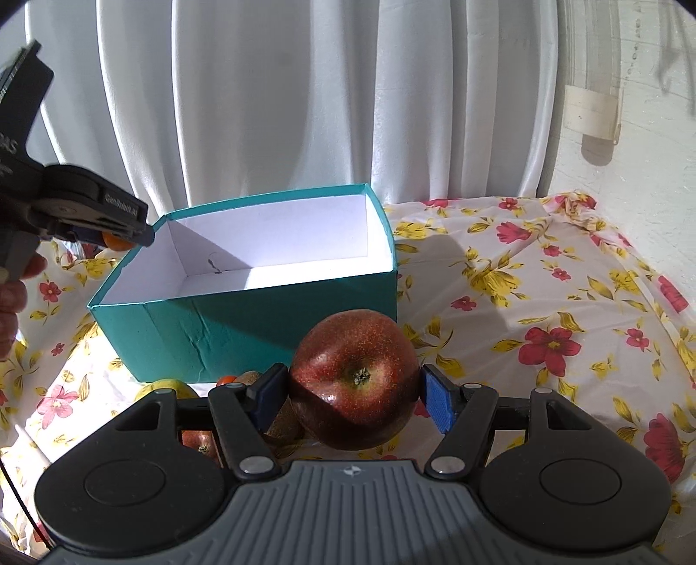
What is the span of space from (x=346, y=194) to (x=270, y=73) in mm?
271

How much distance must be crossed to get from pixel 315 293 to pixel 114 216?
0.478 ft

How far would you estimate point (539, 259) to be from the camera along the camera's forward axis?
16.91 inches

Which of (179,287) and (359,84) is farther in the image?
(359,84)

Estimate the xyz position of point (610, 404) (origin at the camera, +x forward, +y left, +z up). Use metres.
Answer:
(0.227, -0.253, -0.110)

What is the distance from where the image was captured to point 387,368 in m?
0.117

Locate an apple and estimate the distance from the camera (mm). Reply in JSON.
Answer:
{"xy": [355, 378], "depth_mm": 115}

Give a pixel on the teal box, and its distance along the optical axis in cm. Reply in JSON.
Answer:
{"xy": [260, 313], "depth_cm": 23.9}

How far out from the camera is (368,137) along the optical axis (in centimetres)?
53.4

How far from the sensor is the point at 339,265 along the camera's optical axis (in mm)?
445

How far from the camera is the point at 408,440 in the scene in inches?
9.34

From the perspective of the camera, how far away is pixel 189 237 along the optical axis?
415 millimetres

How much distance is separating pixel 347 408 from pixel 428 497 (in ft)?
0.220

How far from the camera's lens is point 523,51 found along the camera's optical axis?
1.429ft

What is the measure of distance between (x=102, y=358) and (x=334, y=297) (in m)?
0.330

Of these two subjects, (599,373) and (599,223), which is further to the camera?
(599,223)

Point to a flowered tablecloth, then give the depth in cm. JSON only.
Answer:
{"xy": [543, 304], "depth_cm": 35.0}

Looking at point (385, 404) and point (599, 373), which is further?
point (599, 373)

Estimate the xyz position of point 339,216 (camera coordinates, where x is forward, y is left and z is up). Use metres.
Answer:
(0.415, 0.015, 0.099)

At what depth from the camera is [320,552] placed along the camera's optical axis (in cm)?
3.5
